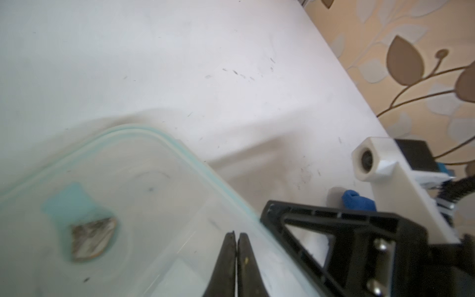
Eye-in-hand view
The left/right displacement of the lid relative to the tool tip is 4 in left.
